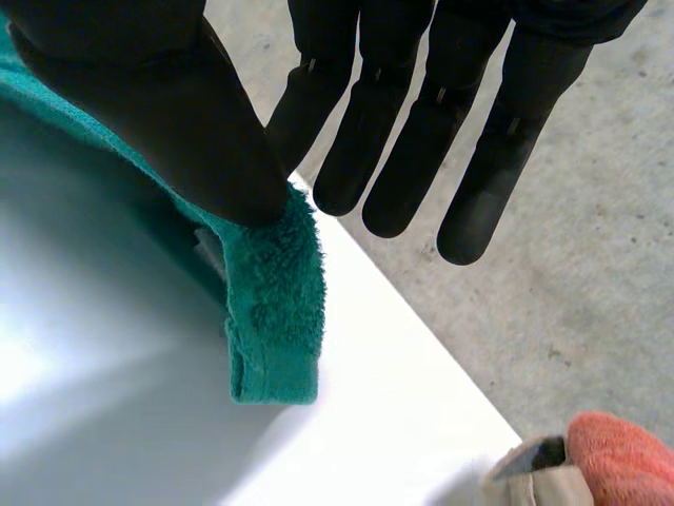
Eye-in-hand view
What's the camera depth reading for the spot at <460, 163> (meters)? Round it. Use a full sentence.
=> Seen from the camera, the spot at <460, 163> lies at a depth of 0.55 m.
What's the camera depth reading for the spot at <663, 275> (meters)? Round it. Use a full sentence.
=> Seen from the camera, the spot at <663, 275> lies at a depth of 0.47 m.
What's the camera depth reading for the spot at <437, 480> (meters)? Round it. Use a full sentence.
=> Seen from the camera, the spot at <437, 480> lies at a depth of 0.33 m.
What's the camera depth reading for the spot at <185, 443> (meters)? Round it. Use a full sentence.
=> Seen from the camera, the spot at <185, 443> lies at a depth of 0.21 m.
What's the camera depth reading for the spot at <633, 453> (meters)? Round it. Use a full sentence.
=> Seen from the camera, the spot at <633, 453> lies at a depth of 0.23 m.
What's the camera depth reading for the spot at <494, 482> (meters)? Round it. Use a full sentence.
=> Seen from the camera, the spot at <494, 482> lies at a depth of 0.22 m.
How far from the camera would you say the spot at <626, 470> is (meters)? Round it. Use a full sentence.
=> The depth at the spot at <626, 470> is 0.21 m.
